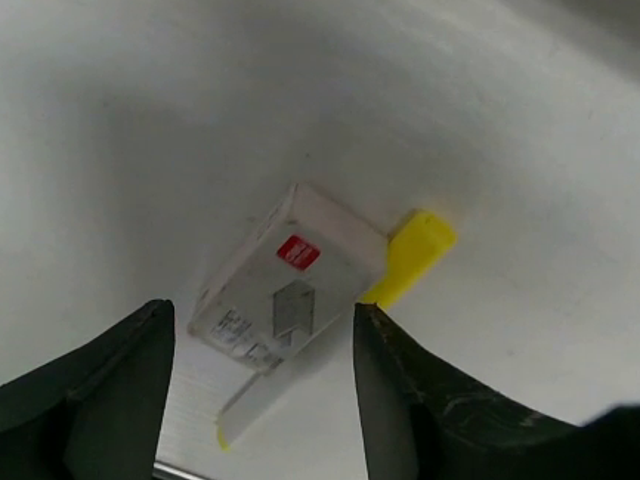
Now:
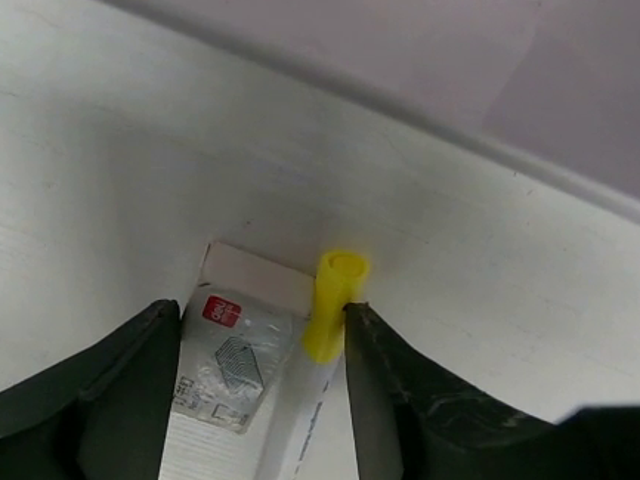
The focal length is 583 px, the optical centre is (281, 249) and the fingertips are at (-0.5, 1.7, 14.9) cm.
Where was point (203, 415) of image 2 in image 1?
[236, 353]
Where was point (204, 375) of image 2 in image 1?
[253, 314]
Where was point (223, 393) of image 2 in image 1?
[267, 334]
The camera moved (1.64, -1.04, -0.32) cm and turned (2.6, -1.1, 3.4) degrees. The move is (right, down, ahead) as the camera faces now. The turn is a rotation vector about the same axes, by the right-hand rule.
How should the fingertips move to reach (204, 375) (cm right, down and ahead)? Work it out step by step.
Same point in image 1: (253, 314)
Lens distortion: small
Corrected for the turn = (253, 314) rotated by (-2.6, 1.1, -3.4) degrees = (269, 342)
Shift in x = 269 − 204 = 65 px
Pixels from centre = 269 − 281 = -12 px
Depth = (focal length × move right − pixels from centre × move ahead) / shift = (583 × 1.64 − (-12) × (-0.32)) / 65 = (956.12 − 3.84) / 65 = 952.28 / 65 = 14.7 cm
Right of the camera = (x − centre x) × depth / focal length = (204 − 281) × 14.7 / 583 = -1.9 cm
Down from the camera = (y − centre y) × depth / focal length = (375 − 249) × 14.7 / 583 = 3.2 cm
From the fingertips = (right, down, depth) − fingertips = (-1.9, 3.2, 14.7) − (-0.5, 1.7, 14.9) = (-1.4, 1.5, -0.2) cm
Between the fingers? yes
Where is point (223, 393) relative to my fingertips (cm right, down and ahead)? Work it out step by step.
Same point in image 1: (267, 334)
Lens distortion: small
Corrected for the turn = (267, 334) rotated by (-2.6, 1.1, -3.4) degrees = (284, 362)
Shift in x = 284 − 223 = 61 px
Pixels from centre = 284 − 281 = 3 px
Depth = (focal length × move right − pixels from centre × move ahead) / shift = (583 × 1.64 − 3 × (-0.32)) / 61 = (956.12 − (-0.96)) / 61 = 957.08 / 61 = 15.7 cm
Right of the camera = (x − centre x) × depth / focal length = (223 − 281) × 15.7 / 583 = -1.6 cm
Down from the camera = (y − centre y) × depth / focal length = (393 − 249) × 15.7 / 583 = 3.9 cm
From the fingertips = (right, down, depth) − fingertips = (-1.6, 3.9, 15.7) − (-0.5, 1.7, 14.9) = (-1.1, 2.2, 0.8) cm
Between the fingers? no
